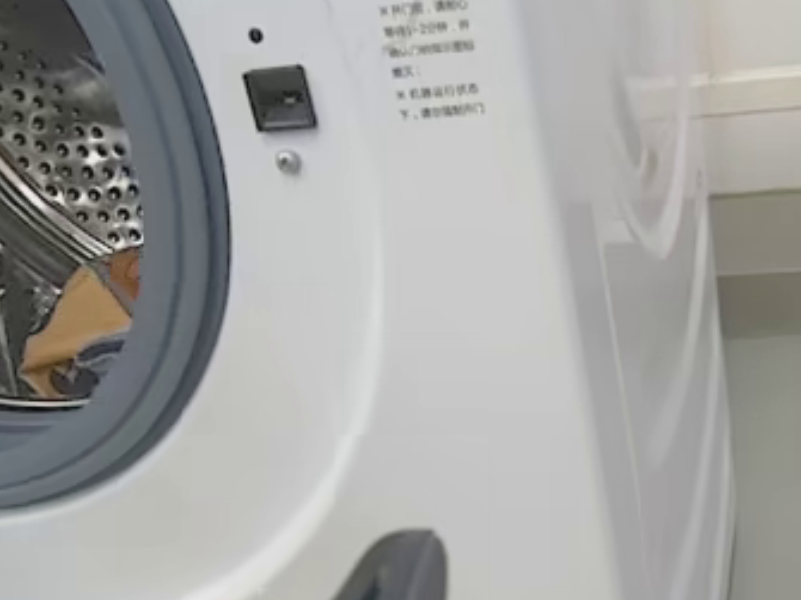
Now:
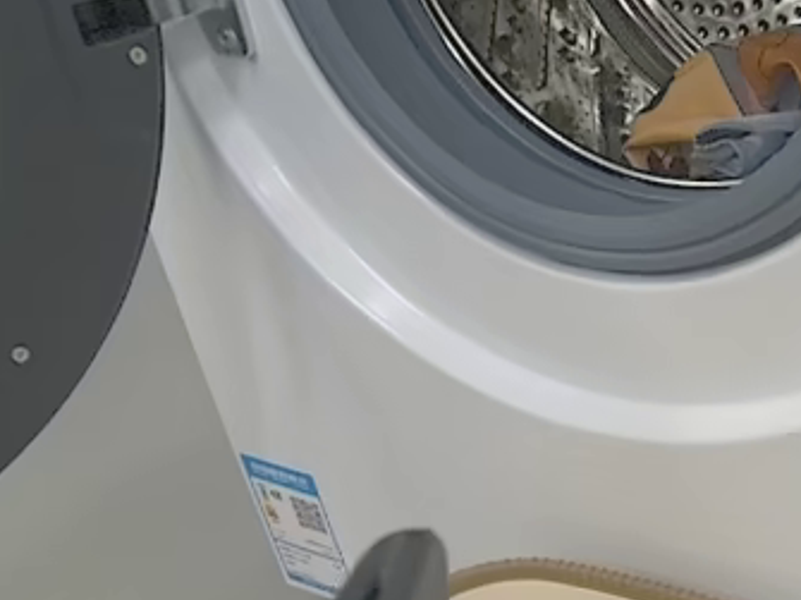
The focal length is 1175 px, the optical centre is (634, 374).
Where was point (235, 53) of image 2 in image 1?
out of view
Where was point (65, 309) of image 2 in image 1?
out of view
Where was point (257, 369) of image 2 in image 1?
out of view
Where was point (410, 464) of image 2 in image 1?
out of view
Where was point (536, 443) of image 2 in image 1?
out of view
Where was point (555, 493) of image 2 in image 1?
out of view
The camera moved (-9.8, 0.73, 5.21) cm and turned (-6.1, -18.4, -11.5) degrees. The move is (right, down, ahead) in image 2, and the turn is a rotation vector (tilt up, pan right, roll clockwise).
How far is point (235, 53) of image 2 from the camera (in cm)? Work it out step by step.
Same point in image 1: out of view, so can't triangulate
Depth by eye ≈ 56.1 cm
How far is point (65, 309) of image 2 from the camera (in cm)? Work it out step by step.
Same point in image 1: out of view, so can't triangulate
Depth by eye ≈ 52.8 cm
